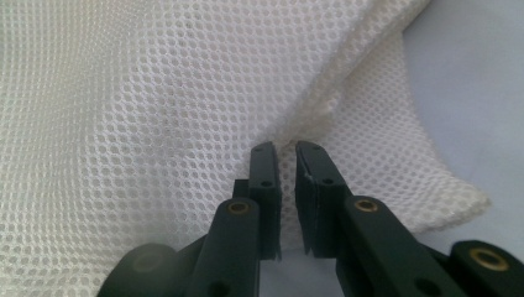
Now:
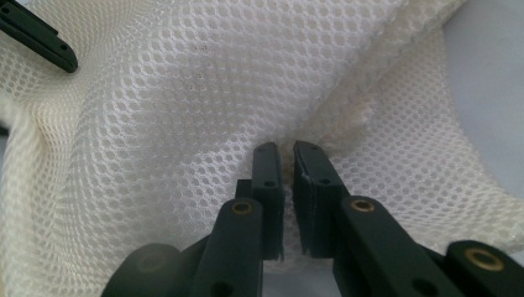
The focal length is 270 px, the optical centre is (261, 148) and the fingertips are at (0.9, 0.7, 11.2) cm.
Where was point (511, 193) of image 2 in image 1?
[456, 175]
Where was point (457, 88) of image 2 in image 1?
[416, 84]
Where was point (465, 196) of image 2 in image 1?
[418, 179]
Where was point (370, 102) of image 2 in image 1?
[335, 94]
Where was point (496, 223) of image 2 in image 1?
[439, 202]
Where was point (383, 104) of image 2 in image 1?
[348, 98]
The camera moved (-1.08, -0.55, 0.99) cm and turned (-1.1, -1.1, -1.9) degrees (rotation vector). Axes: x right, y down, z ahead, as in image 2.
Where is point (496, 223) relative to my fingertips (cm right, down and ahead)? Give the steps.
In image 1: (439, 202)
Lens distortion: small
Without the rotation = (439, 202) rotated by (1.1, 1.1, 1.9) degrees = (444, 203)
Shift in x = 444 - 496 = -52 px
Pixels from centre = 444 - 261 = 183 px
Depth = (focal length * move right - pixels from centre * move ahead) / shift = (270 * (-1.08) - 183 * 0.99) / (-52) = (-291.6 - 181.17) / (-52) = -472.77 / (-52) = 9.1 cm
Right of the camera = (x - centre x) * depth / focal length = (496 - 261) * 9.1 / 270 = 7.9 cm
Down from the camera = (y - centre y) * depth / focal length = (223 - 148) * 9.1 / 270 = 2.5 cm
From the fingertips = (right, down, depth) - fingertips = (7.9, 2.5, 9.1) - (0.9, 0.7, 11.2) = (7.0, 1.8, -2.1) cm
Between the fingers? no
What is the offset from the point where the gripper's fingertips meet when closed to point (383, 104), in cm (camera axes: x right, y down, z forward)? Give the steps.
In image 1: (348, 98)
Lens distortion: small
Without the rotation = (348, 98) rotated by (1.1, 1.1, 1.9) degrees = (356, 95)
Shift in x = 356 - 383 = -27 px
Pixels from centre = 356 - 261 = 95 px
Depth = (focal length * move right - pixels from centre * move ahead) / shift = (270 * (-1.08) - 95 * 0.99) / (-27) = (-291.6 - 94.05) / (-27) = -385.65 / (-27) = 14.3 cm
Right of the camera = (x - centre x) * depth / focal length = (383 - 261) * 14.3 / 270 = 6.5 cm
Down from the camera = (y - centre y) * depth / focal length = (104 - 148) * 14.3 / 270 = -2.3 cm
From the fingertips = (right, down, depth) - fingertips = (6.5, -2.3, 14.3) - (0.9, 0.7, 11.2) = (5.6, -3.0, 3.1) cm
Between the fingers? no
